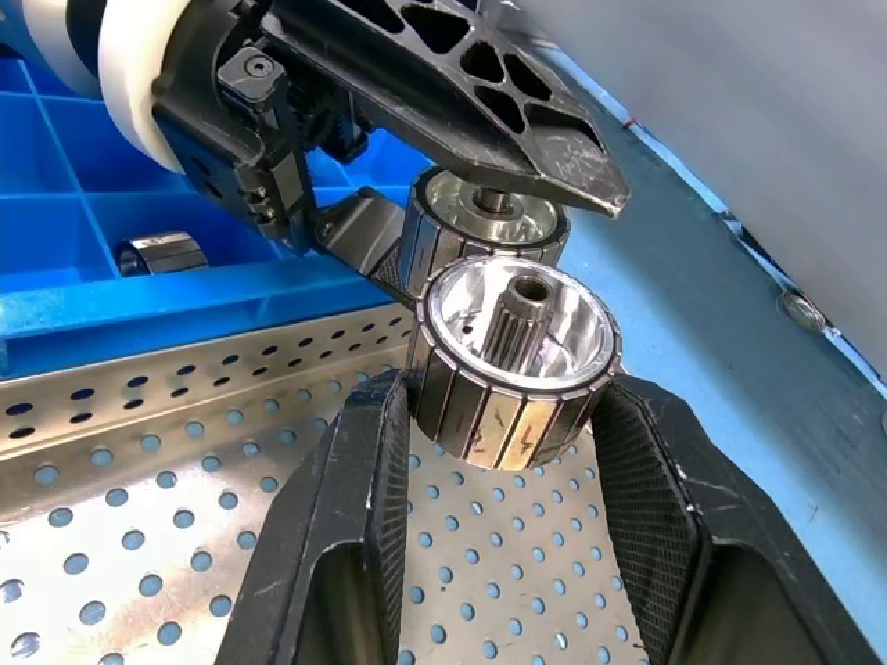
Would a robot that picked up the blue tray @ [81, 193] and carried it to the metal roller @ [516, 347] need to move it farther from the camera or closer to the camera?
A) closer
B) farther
A)
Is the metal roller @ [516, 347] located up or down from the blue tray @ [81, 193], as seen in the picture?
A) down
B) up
A)
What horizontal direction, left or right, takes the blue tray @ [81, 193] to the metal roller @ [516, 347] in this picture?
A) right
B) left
A)
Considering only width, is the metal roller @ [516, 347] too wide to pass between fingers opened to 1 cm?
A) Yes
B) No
A)
